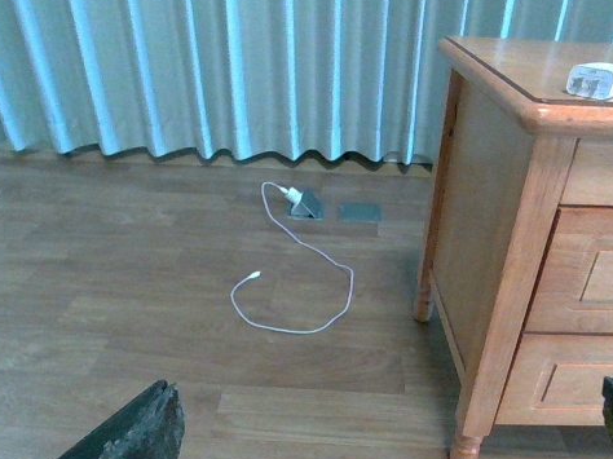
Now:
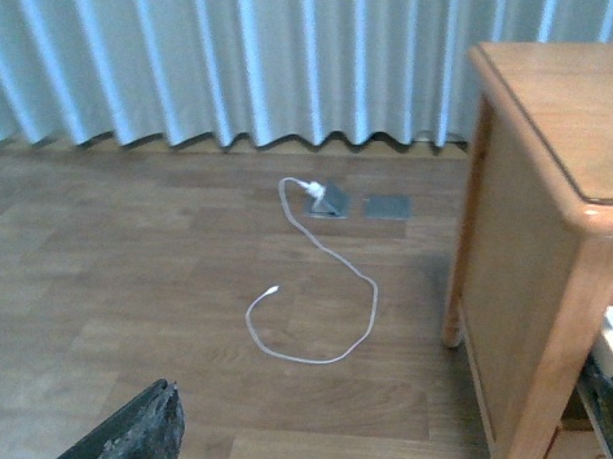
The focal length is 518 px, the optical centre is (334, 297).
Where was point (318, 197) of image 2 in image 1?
[296, 201]
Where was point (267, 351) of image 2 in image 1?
[251, 323]
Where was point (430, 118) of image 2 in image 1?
[398, 140]
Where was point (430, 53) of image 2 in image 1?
[399, 79]
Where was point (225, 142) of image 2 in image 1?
[207, 156]
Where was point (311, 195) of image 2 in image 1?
[289, 200]
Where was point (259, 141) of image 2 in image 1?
[239, 155]
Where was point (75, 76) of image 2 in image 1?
[65, 87]
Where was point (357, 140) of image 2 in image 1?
[331, 157]
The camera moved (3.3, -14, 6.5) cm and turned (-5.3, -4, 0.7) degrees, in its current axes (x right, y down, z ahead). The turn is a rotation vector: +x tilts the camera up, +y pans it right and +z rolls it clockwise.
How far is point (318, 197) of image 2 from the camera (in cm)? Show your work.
Same point in image 1: (296, 201)
Lens distortion: small
Without the rotation = (296, 201) rotated by (5.3, 4, -0.7) degrees = (330, 151)
Shift in y = 151 - 197 = -46 px
Pixels from centre = 151 - 297 = -146 px
Depth = (focal length · move down - pixels from centre · move ahead) / shift = (518 · (-14) - (-146) · 6.5) / (-46) = (-7252 - (-949)) / (-46) = -6303 / (-46) = 137.0 cm
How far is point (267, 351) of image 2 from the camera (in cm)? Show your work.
Same point in image 1: (251, 323)
Lens distortion: small
Without the rotation = (251, 323) rotated by (5.3, 4, -0.7) degrees = (288, 276)
Shift in y = 276 - 351 = -75 px
Pixels from centre = 276 - 297 = -21 px
Depth = (focal length · move down - pixels from centre · move ahead) / shift = (518 · (-14) - (-21) · 6.5) / (-75) = (-7252 - (-136.5)) / (-75) = -7115.5 / (-75) = 94.9 cm
